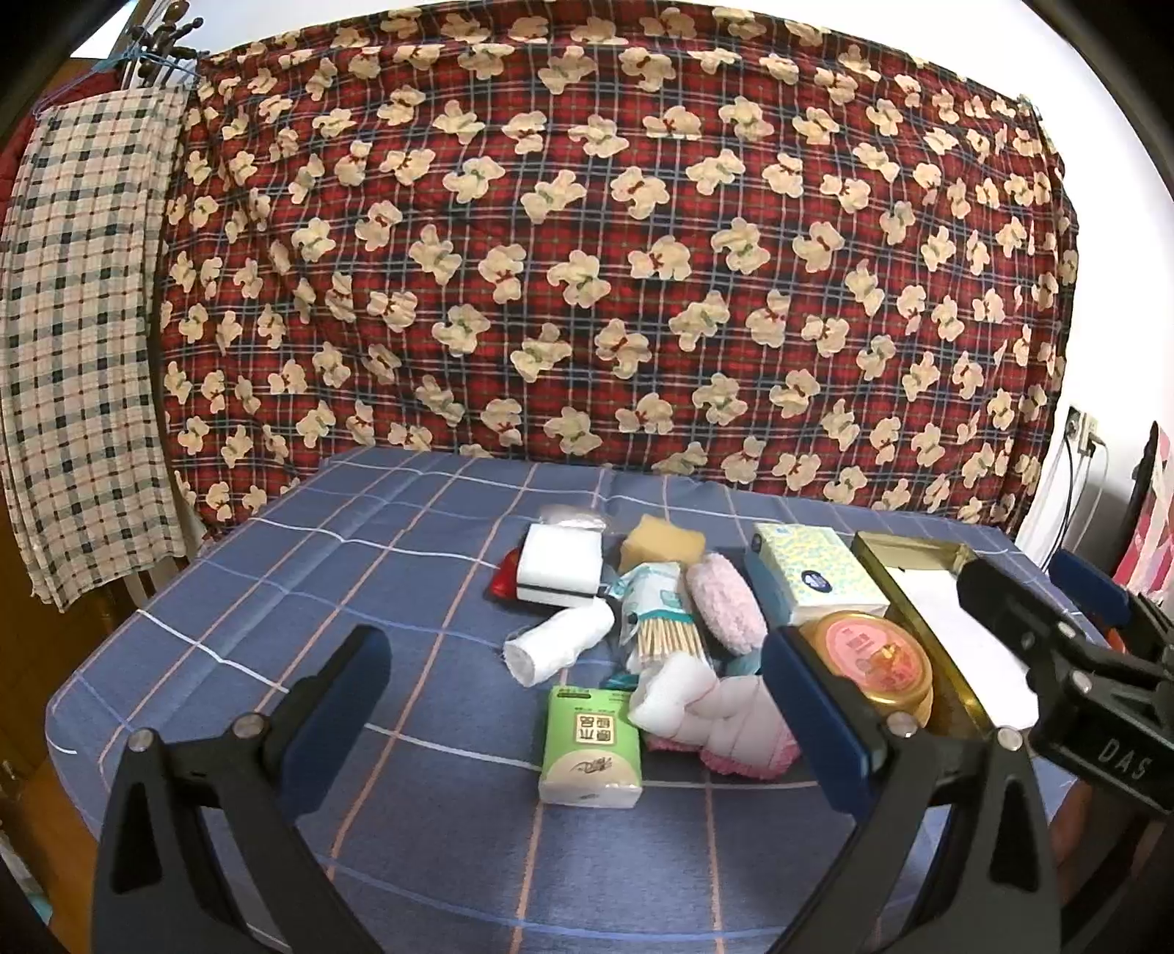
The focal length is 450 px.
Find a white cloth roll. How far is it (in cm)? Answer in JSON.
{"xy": [548, 647], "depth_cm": 26.2}
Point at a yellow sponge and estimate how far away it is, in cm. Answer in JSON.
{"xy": [654, 541], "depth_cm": 37.4}
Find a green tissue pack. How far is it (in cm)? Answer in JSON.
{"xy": [593, 743], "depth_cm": 20.1}
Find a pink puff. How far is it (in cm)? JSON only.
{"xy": [723, 597], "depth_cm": 27.9}
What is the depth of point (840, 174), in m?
0.397
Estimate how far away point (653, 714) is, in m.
0.208
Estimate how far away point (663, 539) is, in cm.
37.8
